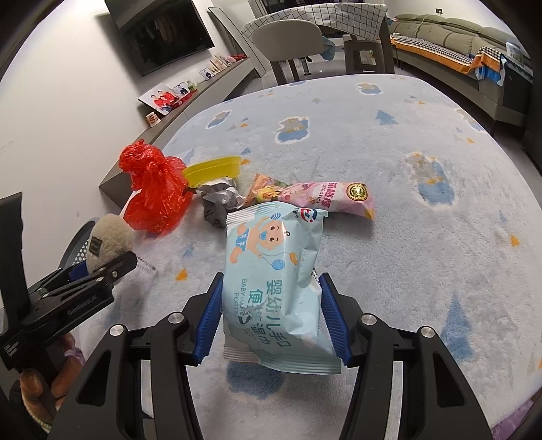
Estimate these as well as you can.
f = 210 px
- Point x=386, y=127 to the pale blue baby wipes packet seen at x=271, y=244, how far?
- ~26.0 centimetres
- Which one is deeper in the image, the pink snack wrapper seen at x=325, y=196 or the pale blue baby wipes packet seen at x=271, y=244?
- The pink snack wrapper
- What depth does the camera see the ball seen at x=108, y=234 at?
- ~15.5 centimetres
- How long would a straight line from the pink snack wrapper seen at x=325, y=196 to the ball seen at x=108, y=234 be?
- ~20.5 centimetres
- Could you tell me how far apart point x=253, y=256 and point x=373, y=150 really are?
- ~20.5 centimetres
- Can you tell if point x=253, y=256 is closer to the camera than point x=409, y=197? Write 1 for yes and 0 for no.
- 1
